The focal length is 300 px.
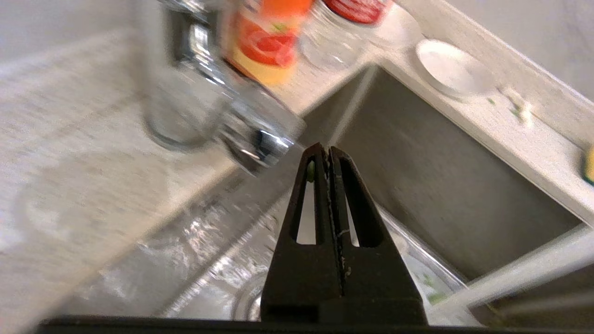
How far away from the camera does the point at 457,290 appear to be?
0.510m

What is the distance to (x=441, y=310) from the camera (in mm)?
475

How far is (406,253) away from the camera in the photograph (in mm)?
529

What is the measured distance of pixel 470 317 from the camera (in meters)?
0.477

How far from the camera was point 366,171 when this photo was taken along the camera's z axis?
51.9 centimetres

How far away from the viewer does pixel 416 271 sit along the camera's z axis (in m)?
0.513

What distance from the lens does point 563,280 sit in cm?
39.7
